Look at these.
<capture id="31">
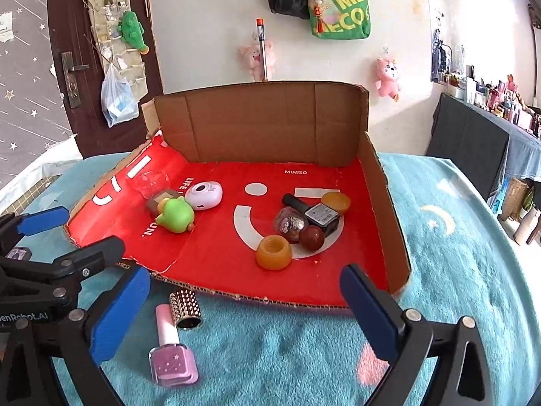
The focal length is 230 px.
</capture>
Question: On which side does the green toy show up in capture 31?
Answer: left

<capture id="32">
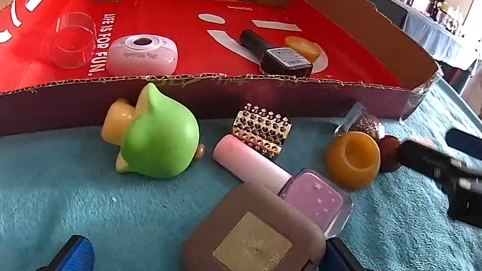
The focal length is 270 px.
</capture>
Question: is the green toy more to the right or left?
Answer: left

